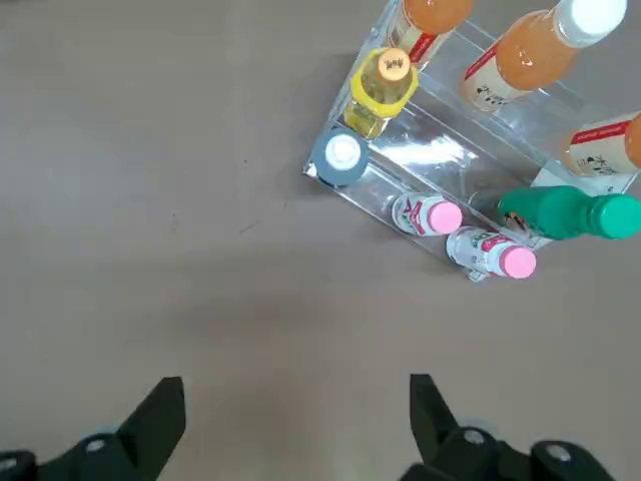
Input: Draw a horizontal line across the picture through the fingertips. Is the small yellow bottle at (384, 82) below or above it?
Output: Above
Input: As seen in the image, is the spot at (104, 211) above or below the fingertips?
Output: Above
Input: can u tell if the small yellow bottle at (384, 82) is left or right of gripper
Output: Right
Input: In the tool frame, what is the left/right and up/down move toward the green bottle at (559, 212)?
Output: Right 27.5 centimetres / up 5.5 centimetres
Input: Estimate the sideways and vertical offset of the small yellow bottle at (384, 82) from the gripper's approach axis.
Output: Right 6.4 centimetres / up 17.5 centimetres
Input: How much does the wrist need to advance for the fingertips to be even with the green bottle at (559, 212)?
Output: 28.8 centimetres
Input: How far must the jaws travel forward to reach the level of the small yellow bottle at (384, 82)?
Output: 21.6 centimetres
